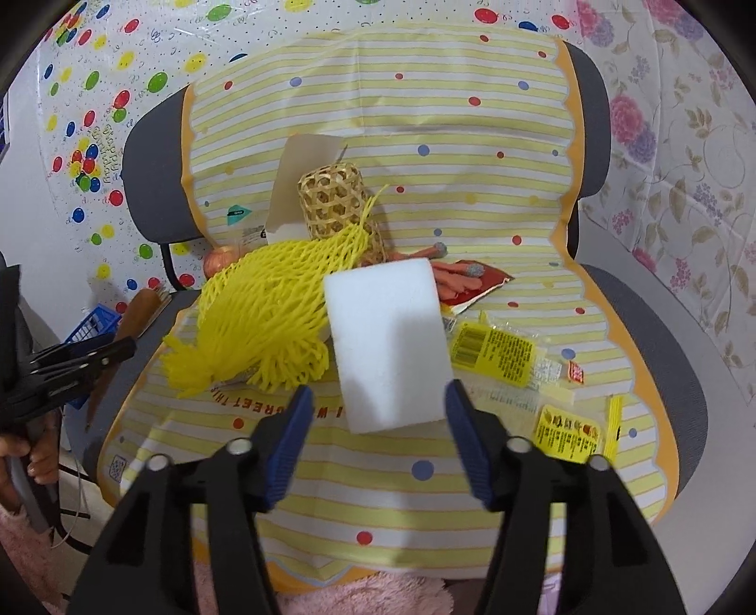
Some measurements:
### If the aim is to nudge the paper card near (x=305, y=152) so it ends up nearer the red packet near (x=494, y=278), should the gripper contact the paper card near (x=305, y=152) on its right or left side from the camera's perspective?
(1) left
(2) right
1

### If a tool must reach the red packet near (x=494, y=278) from the side not facing the paper card near (x=305, y=152), is that left or right, from the camera's view?
(1) left
(2) right
2

